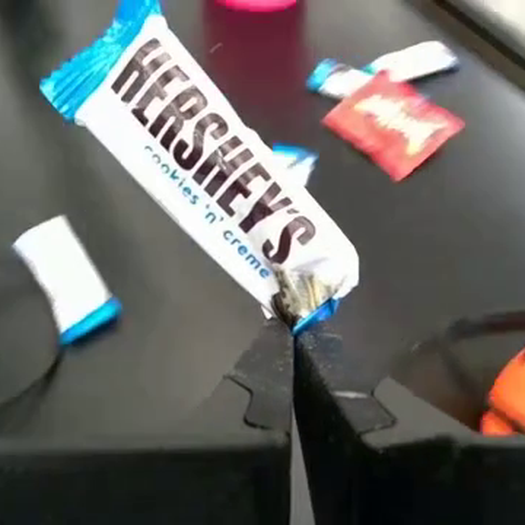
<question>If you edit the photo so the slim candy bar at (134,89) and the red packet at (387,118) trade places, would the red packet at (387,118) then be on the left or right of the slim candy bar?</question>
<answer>left</answer>
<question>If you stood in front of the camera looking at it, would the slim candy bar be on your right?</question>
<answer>yes</answer>
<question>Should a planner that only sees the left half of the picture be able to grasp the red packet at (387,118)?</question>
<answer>no</answer>
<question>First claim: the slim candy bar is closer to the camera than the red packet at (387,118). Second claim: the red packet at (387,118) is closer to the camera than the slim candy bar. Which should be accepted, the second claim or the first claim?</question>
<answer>the first claim</answer>
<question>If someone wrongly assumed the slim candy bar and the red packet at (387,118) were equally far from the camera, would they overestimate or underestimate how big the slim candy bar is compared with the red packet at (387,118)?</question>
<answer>overestimate</answer>
